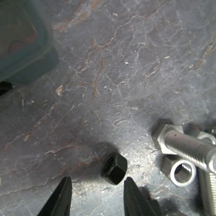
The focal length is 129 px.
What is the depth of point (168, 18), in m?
0.112
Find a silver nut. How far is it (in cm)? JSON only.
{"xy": [182, 172], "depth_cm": 11.8}
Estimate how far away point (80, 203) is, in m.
0.117
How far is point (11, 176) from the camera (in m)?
0.110
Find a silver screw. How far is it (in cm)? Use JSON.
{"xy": [189, 146], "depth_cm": 8.5}
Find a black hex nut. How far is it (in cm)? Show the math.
Position in the image: (113, 170)
Opposite edges: (104, 161), (125, 175)
Size in pixels = √((125 - 104)² + (175 - 161)²) = 25 px
Real size ≈ 2.0 cm
Depth = focal length · real size / size in pixels = 129 · 2.0 / 25 = 10.3 cm
